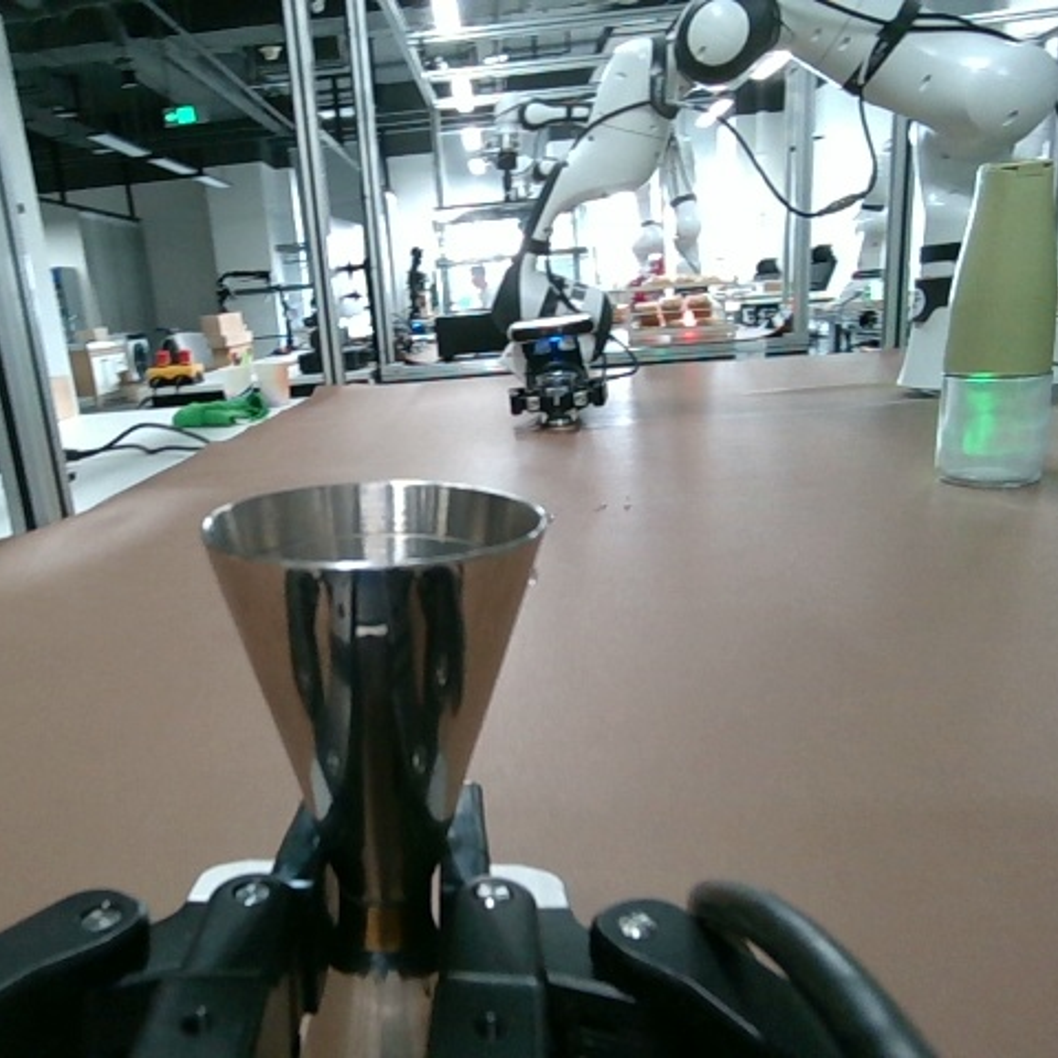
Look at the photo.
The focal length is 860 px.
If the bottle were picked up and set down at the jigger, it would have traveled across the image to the left.
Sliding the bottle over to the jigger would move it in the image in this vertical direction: down.
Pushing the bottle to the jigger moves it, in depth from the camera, closer
